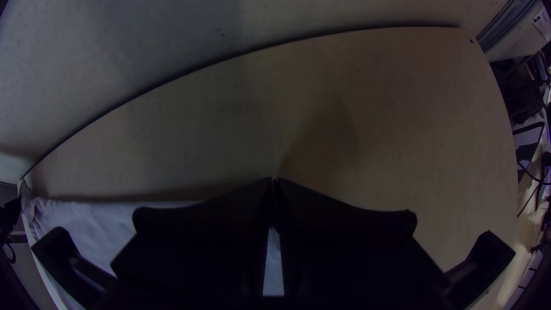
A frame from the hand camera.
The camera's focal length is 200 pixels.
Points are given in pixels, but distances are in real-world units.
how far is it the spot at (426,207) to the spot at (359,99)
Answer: 9.6 cm
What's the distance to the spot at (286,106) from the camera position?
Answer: 12.6 cm
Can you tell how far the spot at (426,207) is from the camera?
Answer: 10.4 cm
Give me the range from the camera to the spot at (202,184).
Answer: 12.0 cm
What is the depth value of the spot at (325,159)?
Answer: 11.8 cm
